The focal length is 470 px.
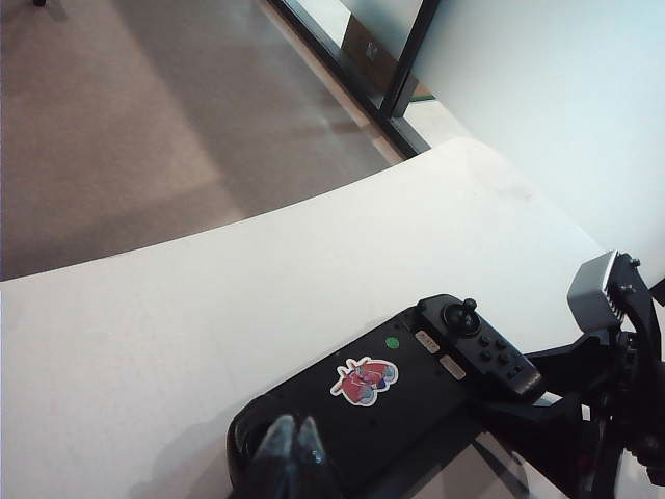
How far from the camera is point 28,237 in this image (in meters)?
1.074

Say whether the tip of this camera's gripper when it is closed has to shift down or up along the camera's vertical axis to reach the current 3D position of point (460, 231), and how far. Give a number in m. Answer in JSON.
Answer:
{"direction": "up", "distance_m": 0.058}

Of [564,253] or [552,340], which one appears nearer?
[552,340]

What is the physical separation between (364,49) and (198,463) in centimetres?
181.9

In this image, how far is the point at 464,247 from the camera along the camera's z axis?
18.99 inches

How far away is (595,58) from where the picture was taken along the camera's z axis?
1004mm

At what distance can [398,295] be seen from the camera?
0.415 m

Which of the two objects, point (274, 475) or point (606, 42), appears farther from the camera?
point (606, 42)

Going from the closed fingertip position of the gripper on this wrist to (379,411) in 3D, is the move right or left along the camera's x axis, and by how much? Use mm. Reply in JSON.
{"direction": "right", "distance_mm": 34}

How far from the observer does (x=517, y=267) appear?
1.603ft

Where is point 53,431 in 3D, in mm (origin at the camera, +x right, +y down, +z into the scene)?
(-164, 104, 270)

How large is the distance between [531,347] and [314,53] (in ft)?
5.926

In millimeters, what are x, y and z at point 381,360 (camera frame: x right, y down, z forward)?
(29, 78, 335)

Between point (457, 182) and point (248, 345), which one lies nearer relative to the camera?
point (248, 345)

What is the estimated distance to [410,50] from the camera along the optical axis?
4.952 ft

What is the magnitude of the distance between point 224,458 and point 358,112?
1658 mm

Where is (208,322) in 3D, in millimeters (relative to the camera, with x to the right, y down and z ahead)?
(-96, 52, 342)

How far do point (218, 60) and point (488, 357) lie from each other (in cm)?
166.3

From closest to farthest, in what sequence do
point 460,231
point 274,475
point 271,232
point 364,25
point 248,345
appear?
point 274,475 → point 248,345 → point 271,232 → point 460,231 → point 364,25

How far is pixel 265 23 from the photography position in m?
1.981

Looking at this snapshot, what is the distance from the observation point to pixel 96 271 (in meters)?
0.336

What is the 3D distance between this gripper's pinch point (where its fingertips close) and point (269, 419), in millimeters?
195

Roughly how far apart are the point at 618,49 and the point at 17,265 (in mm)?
1342

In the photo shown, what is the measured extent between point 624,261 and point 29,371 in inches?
14.79

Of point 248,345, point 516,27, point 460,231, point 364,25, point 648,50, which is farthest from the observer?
point 364,25

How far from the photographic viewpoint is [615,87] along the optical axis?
38.74 inches

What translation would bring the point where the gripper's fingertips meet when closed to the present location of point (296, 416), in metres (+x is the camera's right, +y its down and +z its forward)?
(-0.018, 0.062, 0.191)
